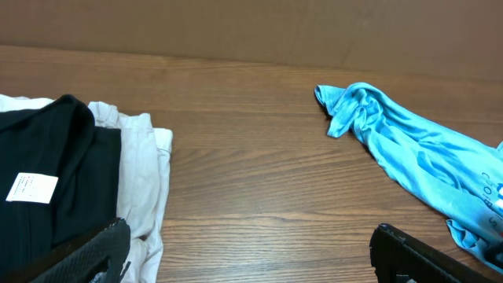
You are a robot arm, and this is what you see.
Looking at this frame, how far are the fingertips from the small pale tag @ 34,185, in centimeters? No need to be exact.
I estimate 25 cm.
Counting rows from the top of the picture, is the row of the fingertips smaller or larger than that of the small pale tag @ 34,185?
The row number is larger for the fingertips.
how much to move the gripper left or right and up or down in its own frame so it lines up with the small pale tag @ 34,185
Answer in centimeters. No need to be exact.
The gripper should go 20 cm to the left and 7 cm down.
